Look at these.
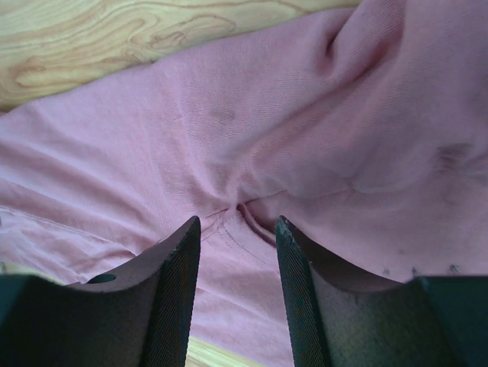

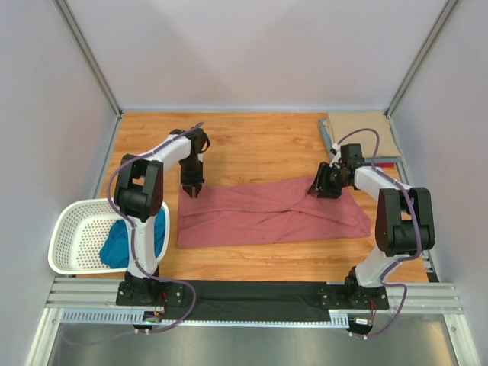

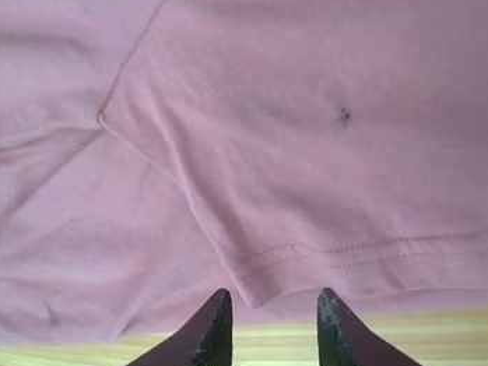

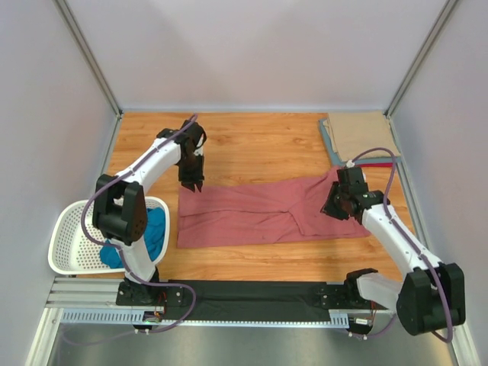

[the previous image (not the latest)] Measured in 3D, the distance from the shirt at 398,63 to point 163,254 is 0.137 meters.
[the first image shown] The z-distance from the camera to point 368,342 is 0.050 meters.
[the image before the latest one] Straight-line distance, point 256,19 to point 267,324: 0.132 meters.
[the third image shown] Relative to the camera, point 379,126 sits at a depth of 0.193 meters.
